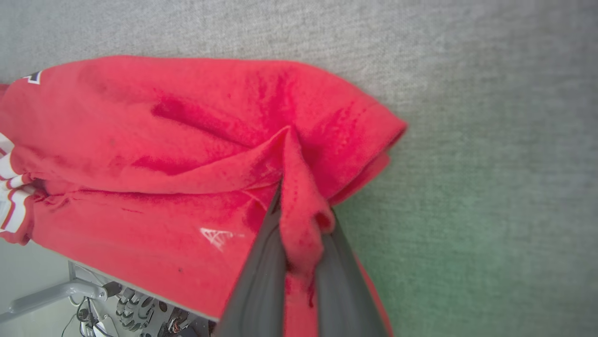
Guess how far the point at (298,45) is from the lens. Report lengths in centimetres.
around 8.9 centimetres

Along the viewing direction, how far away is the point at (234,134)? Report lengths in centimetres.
around 10.2 centimetres

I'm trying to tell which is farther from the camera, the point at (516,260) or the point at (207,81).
the point at (207,81)

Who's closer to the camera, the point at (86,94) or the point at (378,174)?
the point at (378,174)

